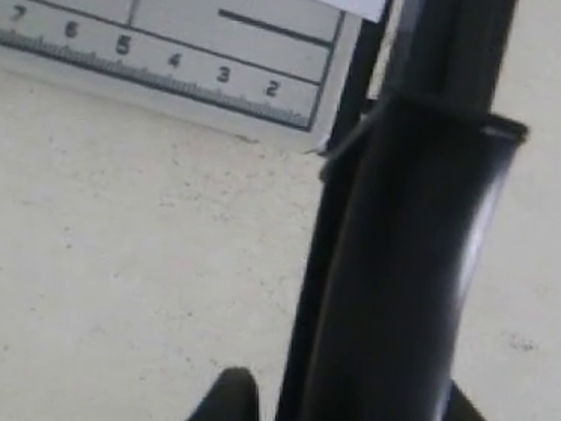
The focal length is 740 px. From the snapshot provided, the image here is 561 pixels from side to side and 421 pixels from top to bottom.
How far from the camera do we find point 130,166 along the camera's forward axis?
18.8cm

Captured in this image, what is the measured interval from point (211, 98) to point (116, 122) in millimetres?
45

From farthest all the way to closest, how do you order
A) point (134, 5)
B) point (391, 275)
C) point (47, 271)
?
point (47, 271) > point (134, 5) > point (391, 275)

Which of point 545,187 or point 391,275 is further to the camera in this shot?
point 545,187

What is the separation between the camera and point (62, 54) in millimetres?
149

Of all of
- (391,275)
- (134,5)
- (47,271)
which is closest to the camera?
(391,275)

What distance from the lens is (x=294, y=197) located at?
0.19m

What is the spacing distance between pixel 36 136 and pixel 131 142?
22 mm

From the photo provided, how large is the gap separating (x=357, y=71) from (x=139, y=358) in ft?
0.30

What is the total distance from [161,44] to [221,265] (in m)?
0.06

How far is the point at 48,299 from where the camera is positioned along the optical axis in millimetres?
188

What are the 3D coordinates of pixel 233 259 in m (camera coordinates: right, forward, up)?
(-0.012, 0.190, -0.012)

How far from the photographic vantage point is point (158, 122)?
7.39 inches

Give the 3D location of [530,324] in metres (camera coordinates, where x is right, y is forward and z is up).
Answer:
(0.067, 0.194, -0.030)

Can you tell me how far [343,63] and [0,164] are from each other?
0.296 ft

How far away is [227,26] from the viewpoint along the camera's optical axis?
15.0 cm

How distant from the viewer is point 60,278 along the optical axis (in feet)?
0.62

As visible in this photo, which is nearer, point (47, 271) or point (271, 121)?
point (271, 121)

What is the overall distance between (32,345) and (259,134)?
0.08 metres

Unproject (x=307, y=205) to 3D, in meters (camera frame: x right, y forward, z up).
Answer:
(0.007, 0.190, 0.001)

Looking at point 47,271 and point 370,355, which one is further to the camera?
point 47,271

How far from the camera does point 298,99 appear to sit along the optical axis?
151 millimetres

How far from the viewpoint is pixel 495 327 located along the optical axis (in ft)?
0.63
